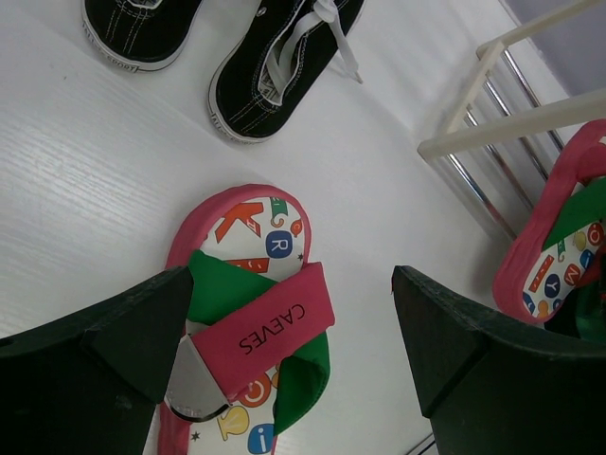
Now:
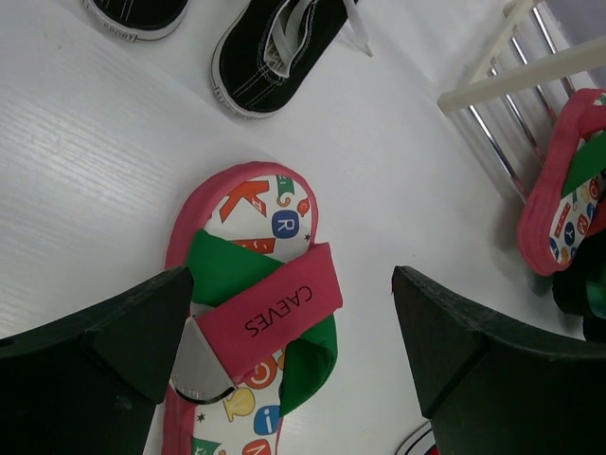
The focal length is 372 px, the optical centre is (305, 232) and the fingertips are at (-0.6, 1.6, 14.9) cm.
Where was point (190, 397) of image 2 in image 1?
[185, 415]
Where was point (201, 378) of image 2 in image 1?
[196, 395]
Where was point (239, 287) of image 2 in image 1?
[233, 306]
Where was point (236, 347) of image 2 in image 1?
[230, 364]
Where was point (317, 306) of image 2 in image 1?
[310, 324]
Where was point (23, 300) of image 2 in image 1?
[23, 320]
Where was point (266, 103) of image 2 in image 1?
[260, 129]
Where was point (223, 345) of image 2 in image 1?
[218, 362]
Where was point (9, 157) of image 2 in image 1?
[13, 181]
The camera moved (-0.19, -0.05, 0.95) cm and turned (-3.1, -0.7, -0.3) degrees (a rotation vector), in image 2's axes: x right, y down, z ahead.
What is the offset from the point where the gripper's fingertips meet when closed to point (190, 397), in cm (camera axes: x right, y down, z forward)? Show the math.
Same point in image 1: (185, 415)
Lens distortion: small
Without the rotation = (185, 415) rotated by (3.1, 0.7, 0.3) degrees = (192, 389)
Disparity in y = 389 − 397 = -8 px, too small to triangulate
Depth by eye ≈ 21.7 cm
Right of the camera = (x − centre x) × depth ÷ focal length = (190 − 305) × 21.7 ÷ 372 = -6.7 cm
Down from the camera = (y − centre y) × depth ÷ focal length = (397 − 232) × 21.7 ÷ 372 = 9.6 cm
Offset = (right, down, depth) − fingertips = (-6.7, 9.6, 21.7) − (-0.6, 1.6, 14.9) = (-6.1, 8.0, 6.8) cm
Would closing now pinch that exact spot? no
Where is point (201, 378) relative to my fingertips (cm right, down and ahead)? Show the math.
Same point in image 1: (196, 395)
Lens distortion: small
Without the rotation = (196, 395) rotated by (3.1, 0.7, 0.3) degrees = (202, 370)
Disparity in y = 370 − 378 = -8 px, too small to triangulate
Depth by eye ≈ 21.7 cm
Right of the camera = (x − centre x) × depth ÷ focal length = (201 − 305) × 21.7 ÷ 372 = -6.1 cm
Down from the camera = (y − centre y) × depth ÷ focal length = (378 − 232) × 21.7 ÷ 372 = 8.5 cm
Offset = (right, down, depth) − fingertips = (-6.1, 8.5, 21.7) − (-0.6, 1.6, 14.9) = (-5.5, 6.9, 6.8) cm
Would closing now pinch that exact spot? no
